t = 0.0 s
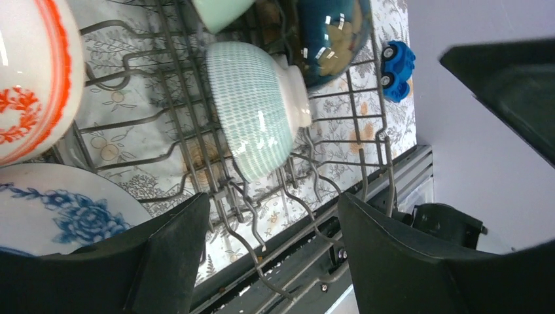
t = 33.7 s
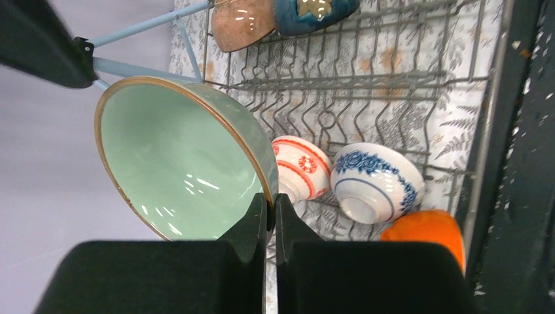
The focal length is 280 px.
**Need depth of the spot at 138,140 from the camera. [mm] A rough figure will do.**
Close to 180 mm.

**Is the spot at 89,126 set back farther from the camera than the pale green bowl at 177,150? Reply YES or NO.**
YES

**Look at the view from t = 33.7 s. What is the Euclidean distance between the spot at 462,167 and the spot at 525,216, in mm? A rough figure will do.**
roughly 78 mm

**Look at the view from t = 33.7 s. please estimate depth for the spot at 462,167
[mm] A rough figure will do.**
Its depth is about 339 mm.

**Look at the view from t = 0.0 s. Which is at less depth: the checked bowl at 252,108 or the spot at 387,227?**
Looks like the spot at 387,227.

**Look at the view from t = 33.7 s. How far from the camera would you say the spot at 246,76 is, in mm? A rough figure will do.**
It's about 565 mm away.

